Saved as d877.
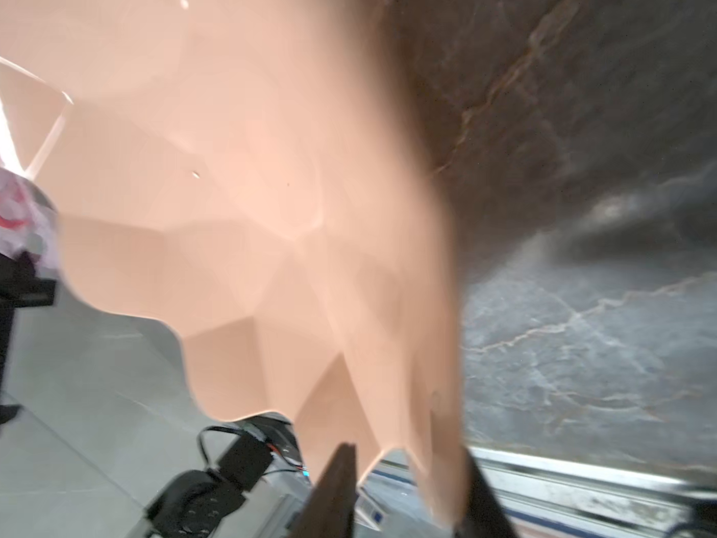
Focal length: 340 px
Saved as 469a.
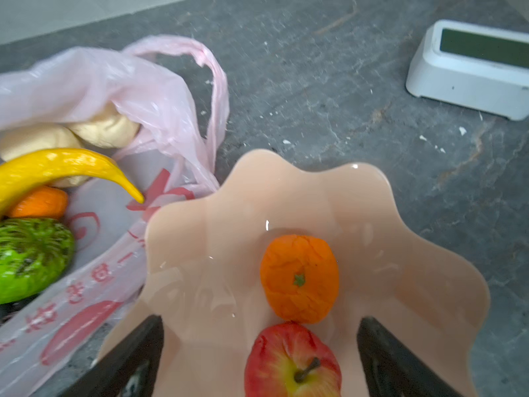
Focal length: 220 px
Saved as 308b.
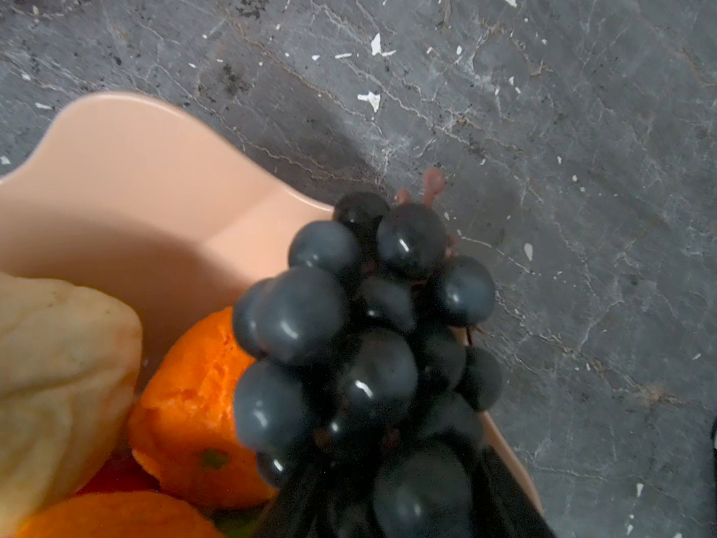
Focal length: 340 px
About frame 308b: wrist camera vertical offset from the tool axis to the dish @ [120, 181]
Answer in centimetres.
In the gripper frame, the vertical correction needed to align with the dish @ [120, 181] is 6.1 centimetres up.
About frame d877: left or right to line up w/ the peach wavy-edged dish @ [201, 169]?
With respect to the fingers, the peach wavy-edged dish @ [201, 169] is located on the left.
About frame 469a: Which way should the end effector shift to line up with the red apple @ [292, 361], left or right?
Aligning the TCP with the red apple @ [292, 361] requires a shift to the right.
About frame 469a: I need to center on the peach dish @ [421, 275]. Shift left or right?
Relative to my fingers, the peach dish @ [421, 275] is on my right.
